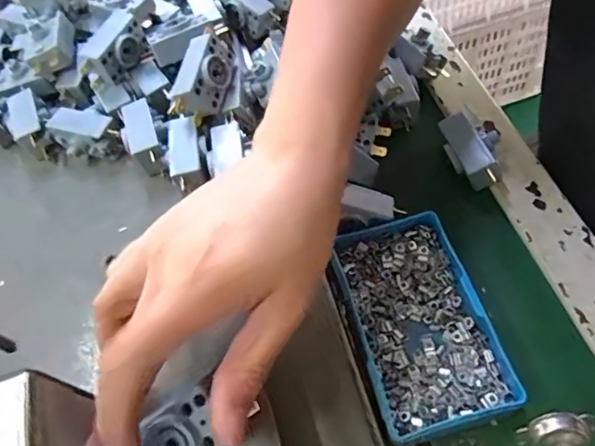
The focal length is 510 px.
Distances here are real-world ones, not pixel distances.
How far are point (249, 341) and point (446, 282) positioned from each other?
0.465 ft

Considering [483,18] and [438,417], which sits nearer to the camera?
[438,417]

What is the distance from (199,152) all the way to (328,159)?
119 mm

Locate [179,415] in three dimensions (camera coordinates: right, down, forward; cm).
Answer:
(-4.8, 7.8, 21.7)

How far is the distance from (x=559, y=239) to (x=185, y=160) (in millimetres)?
236

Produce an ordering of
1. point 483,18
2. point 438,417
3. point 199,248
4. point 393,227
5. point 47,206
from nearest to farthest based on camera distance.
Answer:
point 199,248
point 438,417
point 393,227
point 47,206
point 483,18

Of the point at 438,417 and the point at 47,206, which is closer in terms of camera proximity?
the point at 438,417

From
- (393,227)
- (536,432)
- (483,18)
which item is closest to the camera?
(536,432)

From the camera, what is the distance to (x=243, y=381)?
209mm

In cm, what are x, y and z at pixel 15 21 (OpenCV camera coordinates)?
(-24.1, -17.2, 42.0)

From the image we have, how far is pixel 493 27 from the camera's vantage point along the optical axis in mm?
1004

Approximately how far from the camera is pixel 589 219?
0.325 m

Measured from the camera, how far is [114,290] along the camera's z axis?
23.7 cm

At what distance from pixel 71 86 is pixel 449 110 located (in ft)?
0.930

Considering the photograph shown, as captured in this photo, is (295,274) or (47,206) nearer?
(295,274)

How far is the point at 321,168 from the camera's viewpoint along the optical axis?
0.230 m

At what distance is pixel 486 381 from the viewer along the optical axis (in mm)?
283

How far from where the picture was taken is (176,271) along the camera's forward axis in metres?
0.207

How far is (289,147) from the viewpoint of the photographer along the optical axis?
0.778 feet

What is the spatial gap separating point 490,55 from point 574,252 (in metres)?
0.888

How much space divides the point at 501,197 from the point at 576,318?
0.085 meters

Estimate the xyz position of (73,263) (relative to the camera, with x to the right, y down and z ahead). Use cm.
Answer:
(-14.4, 2.5, 33.2)

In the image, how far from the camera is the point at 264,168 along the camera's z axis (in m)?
0.236
